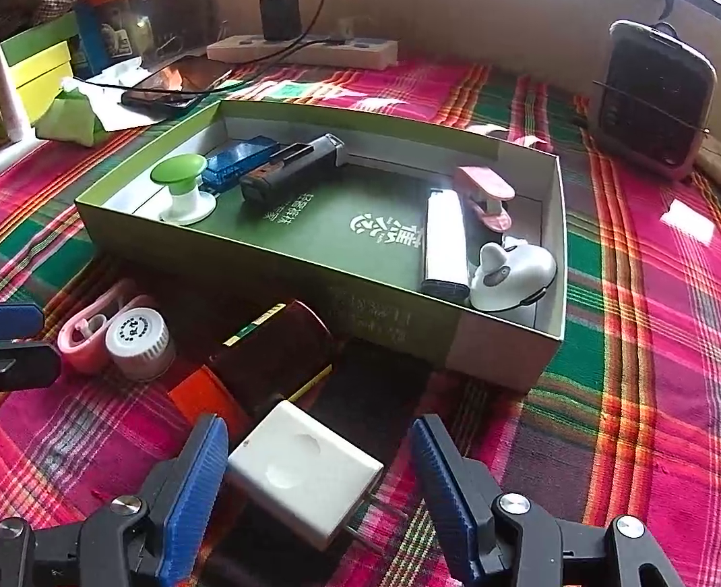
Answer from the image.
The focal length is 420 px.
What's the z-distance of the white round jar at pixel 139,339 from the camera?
147 millimeters
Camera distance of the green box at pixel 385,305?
151 millimeters
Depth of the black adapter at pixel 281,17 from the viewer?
457 millimeters
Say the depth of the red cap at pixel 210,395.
124 millimeters
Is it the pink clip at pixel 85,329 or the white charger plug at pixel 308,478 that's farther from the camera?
the pink clip
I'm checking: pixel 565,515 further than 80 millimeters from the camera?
yes
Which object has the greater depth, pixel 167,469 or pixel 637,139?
pixel 637,139
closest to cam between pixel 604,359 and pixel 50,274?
pixel 604,359
